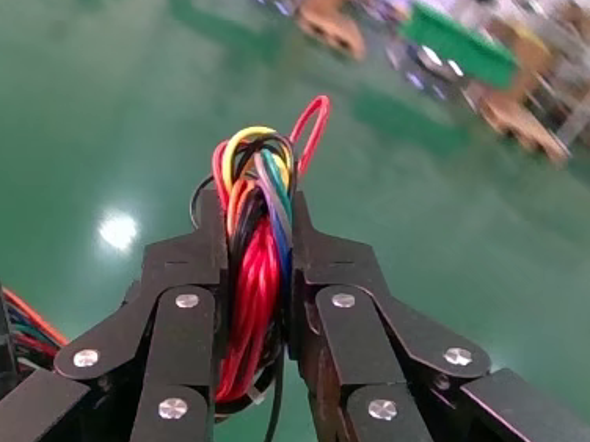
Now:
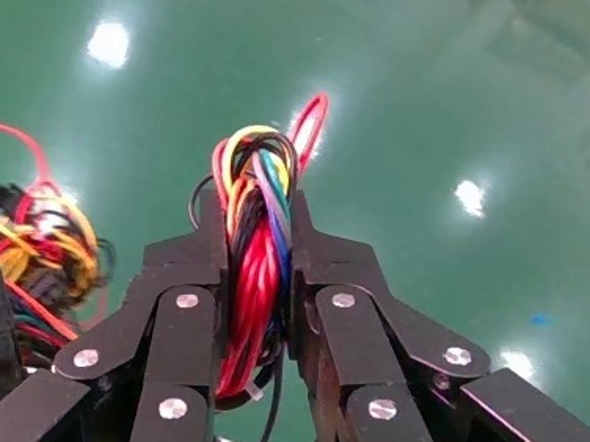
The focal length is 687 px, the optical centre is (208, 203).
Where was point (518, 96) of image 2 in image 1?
[504, 287]
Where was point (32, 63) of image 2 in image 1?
[38, 258]
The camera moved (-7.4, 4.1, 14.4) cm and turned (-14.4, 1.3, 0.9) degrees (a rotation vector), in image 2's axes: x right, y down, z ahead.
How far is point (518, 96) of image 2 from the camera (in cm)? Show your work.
In image 1: (504, 287)
Lens distortion: small
Without the rotation = (504, 287) rotated by (14.4, -1.3, -0.9) degrees = (486, 109)
Disparity in x = 486 - 518 = -32 px
Pixels from centre = 486 - 208 = 278 px
Depth = (focal length * move right - pixels from centre * move ahead) / disparity = (687 * (-7.4) - 278 * 14.4) / (-32) = (-5083.8 - 4003.2) / (-32) = -9087 / (-32) = 284.0 cm
